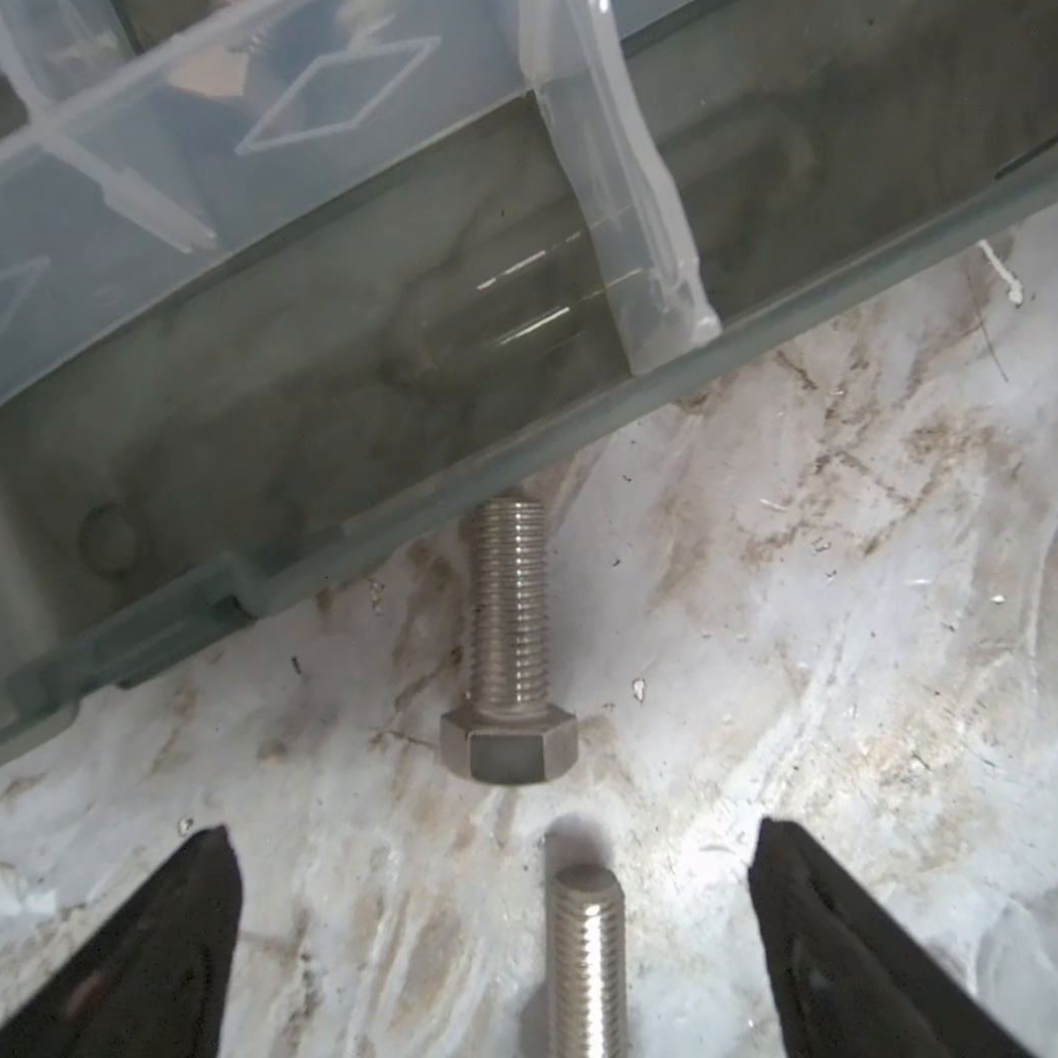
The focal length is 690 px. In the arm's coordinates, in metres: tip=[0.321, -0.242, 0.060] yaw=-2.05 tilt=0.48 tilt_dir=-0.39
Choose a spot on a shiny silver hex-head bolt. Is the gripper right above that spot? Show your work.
Shiny silver hex-head bolt: at (509, 740)
Going straight down, the gripper lands at: (502, 786)
Error right in the image ≈ 0.001 m
Error up in the image ≈ 0.009 m
Image right, in the arm's axes = (cos(yaw), sin(yaw)) = (cos(-2.05), sin(-2.05)) = (-0.461, -0.887)
Image up, in the arm's axes = (-sin(yaw), cos(yaw)) = (0.887, -0.461)
Move = error right × image right + error up × image up = 0.001 × (-0.461, -0.887) + 0.009 × (0.887, -0.461) = (0.008, -0.005) m
Target = tip + move = (0.321, -0.242) + (0.008, -0.005) = (0.329, -0.247) m
Length of the move = √(0.008² + (-0.005)²) = 0.009 m
Lined up (within 0.02 m)? 0.009 < 0.02, so yes
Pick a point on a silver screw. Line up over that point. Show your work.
Silver screw: at (584, 891)
Going straight down, the gripper lands at: (502, 786)
Error right in the image ≈ 0.016 m
Error up in the image ≈ -0.023 m
Image right, in the arm's axes = (cos(yaw), sin(yaw)) = (cos(-2.05), sin(-2.05)) = (-0.461, -0.887)
Image up, in the arm's axes = (-sin(yaw), cos(yaw)) = (0.887, -0.461)
Move = error right × image right + error up × image up = 0.016 × (-0.461, -0.887) + (-0.023) × (0.887, -0.461) = (-0.028, -0.004) m
Target = tip + move = (0.321, -0.242) + (-0.028, -0.004) = (0.293, -0.246) m
Length of the move = √((-0.028)² + (-0.004)²) = 0.028 m
Already lined up (within 0.02 m)? 0.028 ≥ 0.02, so no
